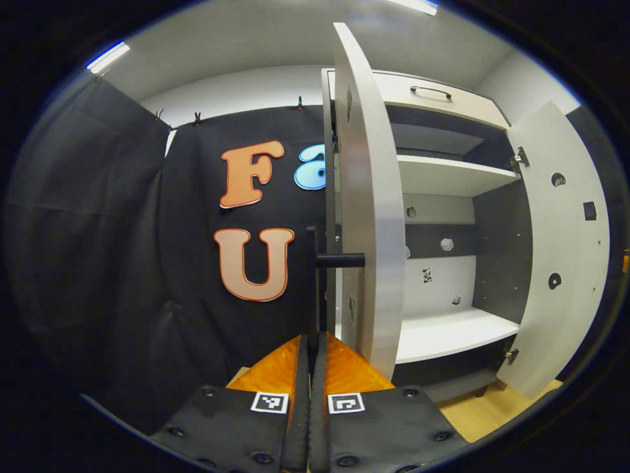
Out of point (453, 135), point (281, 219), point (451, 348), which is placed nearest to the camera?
point (451, 348)

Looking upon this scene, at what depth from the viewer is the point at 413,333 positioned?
43.9 cm

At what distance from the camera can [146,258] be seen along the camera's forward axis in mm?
597

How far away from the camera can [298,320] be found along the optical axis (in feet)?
2.405

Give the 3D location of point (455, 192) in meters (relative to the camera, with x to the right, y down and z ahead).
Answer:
(0.420, -0.149, 0.513)

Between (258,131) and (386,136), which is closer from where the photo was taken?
(386,136)

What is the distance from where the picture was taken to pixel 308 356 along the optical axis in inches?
4.06

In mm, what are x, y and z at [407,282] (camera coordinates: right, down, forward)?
(290, 163, 596)

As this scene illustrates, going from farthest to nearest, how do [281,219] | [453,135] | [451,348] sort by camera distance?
[281,219], [453,135], [451,348]

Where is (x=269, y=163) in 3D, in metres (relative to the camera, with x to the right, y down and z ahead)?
(-0.177, -0.325, 0.760)

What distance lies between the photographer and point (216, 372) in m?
0.703

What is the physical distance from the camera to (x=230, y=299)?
755 mm

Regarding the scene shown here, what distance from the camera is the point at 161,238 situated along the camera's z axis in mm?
658

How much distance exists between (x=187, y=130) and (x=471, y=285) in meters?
1.457

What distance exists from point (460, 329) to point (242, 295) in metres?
0.740

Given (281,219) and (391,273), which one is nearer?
(391,273)

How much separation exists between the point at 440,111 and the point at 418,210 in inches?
13.90

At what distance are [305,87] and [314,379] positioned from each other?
127.3cm

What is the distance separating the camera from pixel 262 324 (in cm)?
75.0

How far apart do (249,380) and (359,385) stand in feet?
0.165

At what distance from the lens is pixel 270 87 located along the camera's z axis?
35.62 inches

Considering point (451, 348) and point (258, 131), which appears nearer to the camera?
point (451, 348)

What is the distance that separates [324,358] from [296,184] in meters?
0.715
